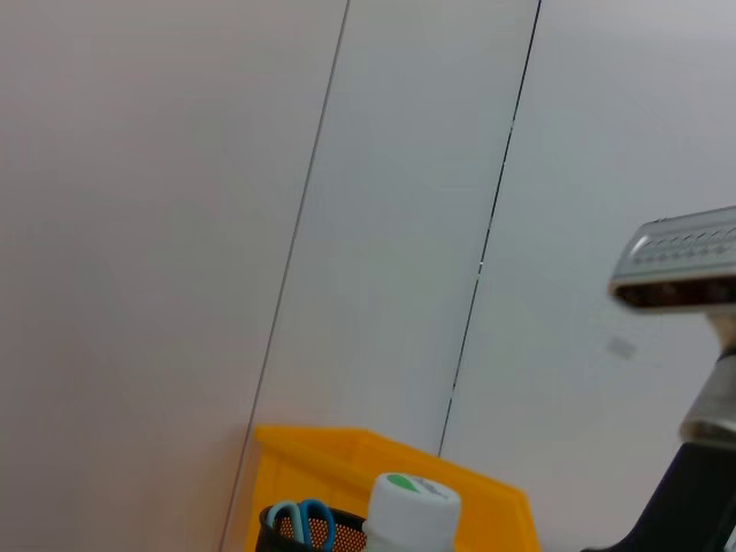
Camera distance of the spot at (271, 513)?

17in, roughly.

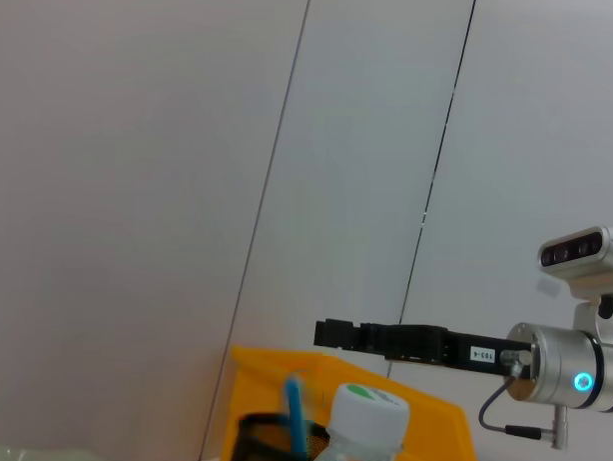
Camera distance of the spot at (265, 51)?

24in, roughly.

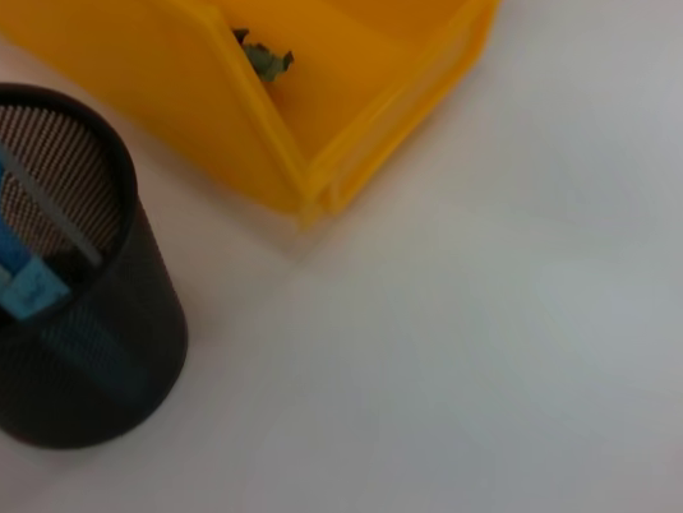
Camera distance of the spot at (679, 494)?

12in, roughly.

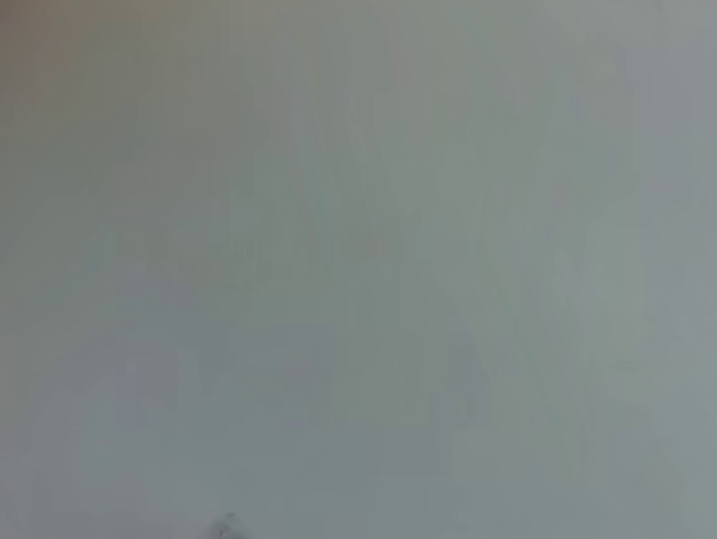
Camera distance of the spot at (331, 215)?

9in, roughly.

